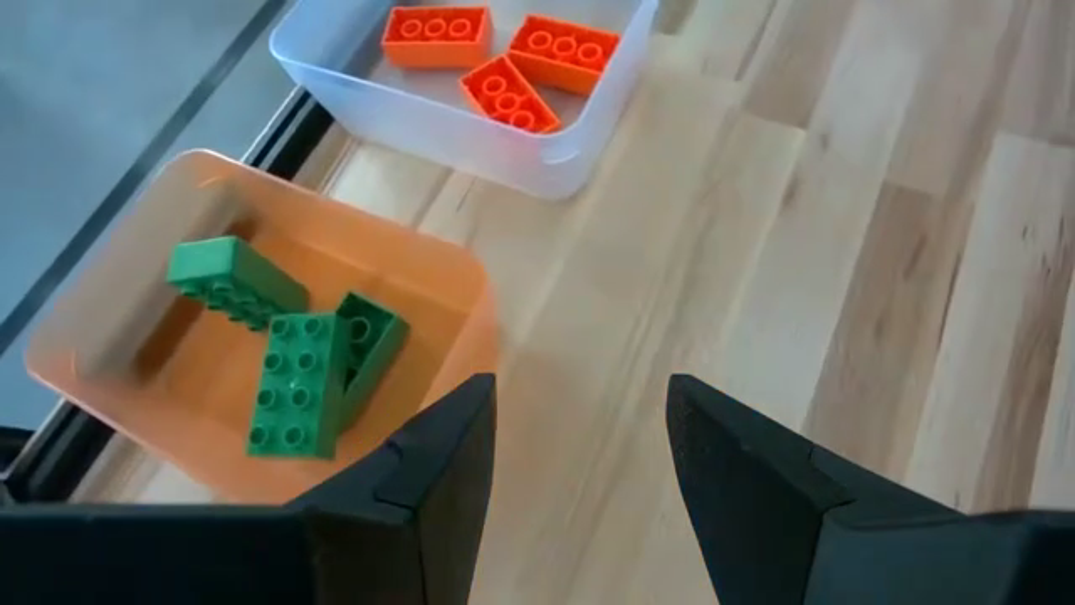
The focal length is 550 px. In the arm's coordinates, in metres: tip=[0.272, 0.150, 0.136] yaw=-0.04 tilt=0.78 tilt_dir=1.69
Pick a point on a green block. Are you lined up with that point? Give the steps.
Green block: pixel (222, 274)
Going straight down, the gripper lands at: (617, 483)
Error right in the picture ≈ -0.166 m
Error up in the picture ≈ 0.084 m
Picture right, in the arm's axes = (cos(yaw), sin(yaw)) = (cos(-0.04), sin(-0.04)) = (0.999, -0.040)
Picture up, in the arm's axes = (-sin(yaw), cos(yaw)) = (0.040, 0.999)
Move = error right × picture right + error up × picture up = -0.166 × (0.999, -0.040) + 0.084 × (0.040, 0.999) = (-0.162, 0.091) m
Goal = tip + move = (0.272, 0.150) + (-0.162, 0.091) = (0.110, 0.241) m
Length of the move = √((-0.162)² + 0.091²) = 0.186 m
Lined up (within 0.02 m)? 0.186 ≥ 0.02, so no
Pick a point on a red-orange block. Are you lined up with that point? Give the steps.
Red-orange block: pixel (561, 51)
Going straight down, the gripper lands at: (617, 483)
Error right in the picture ≈ -0.018 m
Error up in the picture ≈ 0.241 m
Picture right, in the arm's axes = (cos(yaw), sin(yaw)) = (cos(-0.04), sin(-0.04)) = (0.999, -0.040)
Picture up, in the arm's axes = (-sin(yaw), cos(yaw)) = (0.040, 0.999)
Move = error right × picture right + error up × picture up = -0.018 × (0.999, -0.040) + 0.241 × (0.040, 0.999) = (-0.008, 0.241) m
Goal = tip + move = (0.272, 0.150) + (-0.008, 0.241) = (0.264, 0.391) m
Length of the move = √((-0.008)² + 0.241²) = 0.241 m
Lined up (within 0.02 m)? 0.241 ≥ 0.02, so no
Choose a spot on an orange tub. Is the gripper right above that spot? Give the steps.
Orange tub: pixel (146, 358)
Going straight down, the gripper lands at: (617, 483)
Error right in the picture ≈ -0.247 m
Error up in the picture ≈ 0.067 m
Picture right, in the arm's axes = (cos(yaw), sin(yaw)) = (cos(-0.04), sin(-0.04)) = (0.999, -0.040)
Picture up, in the arm's axes = (-sin(yaw), cos(yaw)) = (0.040, 0.999)
Move = error right × picture right + error up × picture up = -0.247 × (0.999, -0.040) + 0.067 × (0.040, 0.999) = (-0.244, 0.077) m
Goal = tip + move = (0.272, 0.150) + (-0.244, 0.077) = (0.028, 0.227) m
Length of the move = √((-0.244)² + 0.077²) = 0.256 m
Lined up (within 0.02 m)? 0.256 ≥ 0.02, so no
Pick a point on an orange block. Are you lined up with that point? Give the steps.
Orange block: pixel (439, 39)
Going straight down, the gripper lands at: (617, 483)
Error right in the picture ≈ -0.092 m
Error up in the picture ≈ 0.260 m
Picture right, in the arm's axes = (cos(yaw), sin(yaw)) = (cos(-0.04), sin(-0.04)) = (0.999, -0.040)
Picture up, in the arm's axes = (-sin(yaw), cos(yaw)) = (0.040, 0.999)
Move = error right × picture right + error up × picture up = -0.092 × (0.999, -0.040) + 0.260 × (0.040, 0.999) = (-0.082, 0.263) m
Goal = tip + move = (0.272, 0.150) + (-0.082, 0.263) = (0.190, 0.413) m
Length of the move = √((-0.082)² + 0.263²) = 0.275 m
Lined up (within 0.02 m)? 0.275 ≥ 0.02, so no
